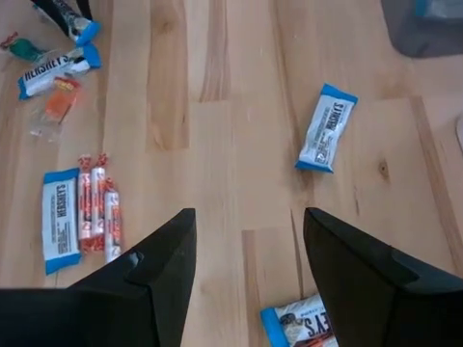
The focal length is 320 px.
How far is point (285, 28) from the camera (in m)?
0.33
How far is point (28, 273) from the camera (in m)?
0.28
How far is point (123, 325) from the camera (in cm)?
4.4
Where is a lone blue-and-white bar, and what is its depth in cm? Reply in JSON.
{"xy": [325, 127], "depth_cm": 27.4}
